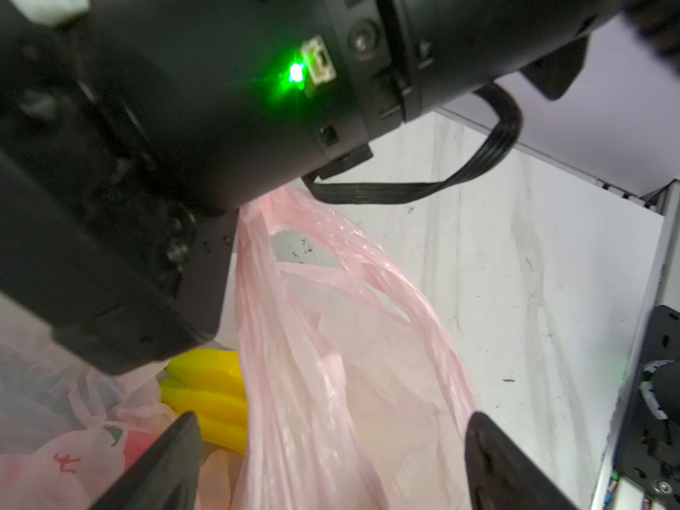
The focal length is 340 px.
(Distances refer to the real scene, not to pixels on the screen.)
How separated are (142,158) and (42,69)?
0.020 m

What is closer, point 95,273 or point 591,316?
point 95,273

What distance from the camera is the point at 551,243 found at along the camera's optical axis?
472 mm

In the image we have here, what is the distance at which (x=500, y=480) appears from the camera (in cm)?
7.8

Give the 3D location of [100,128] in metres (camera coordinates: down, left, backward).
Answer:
(-0.023, 0.047, -0.066)

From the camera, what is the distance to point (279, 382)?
9.9 centimetres

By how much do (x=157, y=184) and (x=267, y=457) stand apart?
7.1 centimetres

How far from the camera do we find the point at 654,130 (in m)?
0.483

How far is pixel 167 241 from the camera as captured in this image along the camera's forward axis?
0.238ft

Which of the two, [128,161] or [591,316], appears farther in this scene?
[591,316]

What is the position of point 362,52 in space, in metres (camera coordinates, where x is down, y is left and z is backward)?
(-0.036, -0.004, -0.064)

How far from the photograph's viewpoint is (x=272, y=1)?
6.0 centimetres

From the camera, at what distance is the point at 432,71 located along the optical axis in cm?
6.8

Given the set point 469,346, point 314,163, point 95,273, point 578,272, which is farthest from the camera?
point 578,272

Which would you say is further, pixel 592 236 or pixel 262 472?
pixel 592 236

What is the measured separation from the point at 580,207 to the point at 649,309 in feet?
0.485

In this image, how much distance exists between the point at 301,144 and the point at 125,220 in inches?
1.48

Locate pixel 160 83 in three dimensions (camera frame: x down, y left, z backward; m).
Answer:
(-0.031, 0.035, -0.064)

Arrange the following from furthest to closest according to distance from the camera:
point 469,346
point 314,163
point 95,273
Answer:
point 469,346
point 314,163
point 95,273

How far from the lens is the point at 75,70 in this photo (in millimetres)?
64

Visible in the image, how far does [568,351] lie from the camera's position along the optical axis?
409 millimetres

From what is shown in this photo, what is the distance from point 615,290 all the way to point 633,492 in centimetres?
20.8

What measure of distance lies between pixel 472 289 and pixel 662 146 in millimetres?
354
